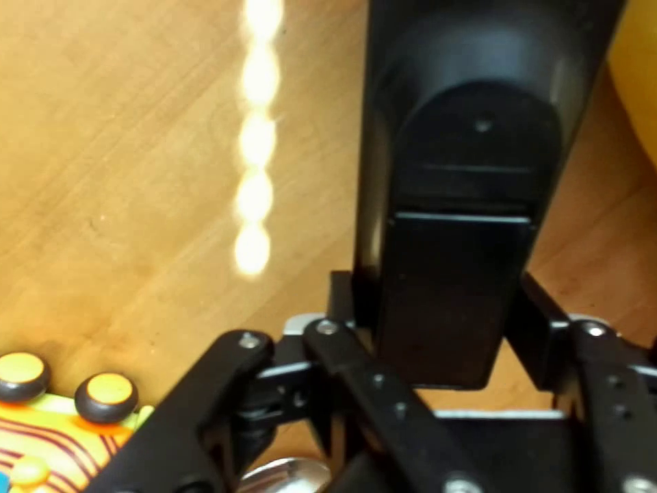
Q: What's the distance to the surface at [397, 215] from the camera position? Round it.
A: Depth: 5 inches.
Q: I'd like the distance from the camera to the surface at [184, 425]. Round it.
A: Looks like 4 inches.
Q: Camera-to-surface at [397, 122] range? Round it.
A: Looks like 4 inches.
